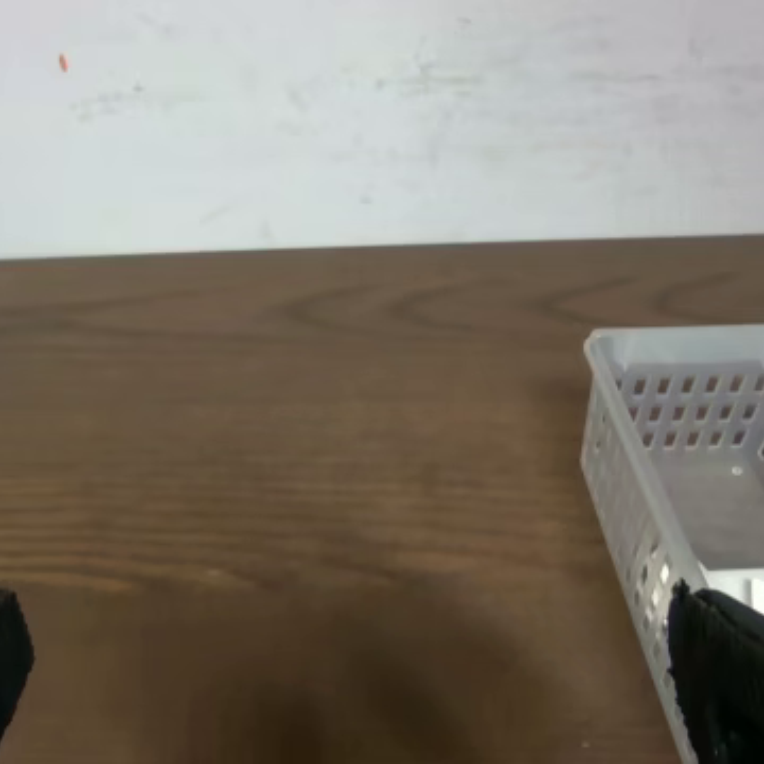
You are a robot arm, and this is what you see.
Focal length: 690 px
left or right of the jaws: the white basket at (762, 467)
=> Looks like right.
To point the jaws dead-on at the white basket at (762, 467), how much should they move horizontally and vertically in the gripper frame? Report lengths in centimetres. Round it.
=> It's 25cm right and 15cm down in the gripper's frame.
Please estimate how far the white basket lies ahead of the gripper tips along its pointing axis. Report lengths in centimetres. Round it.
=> 27cm more.
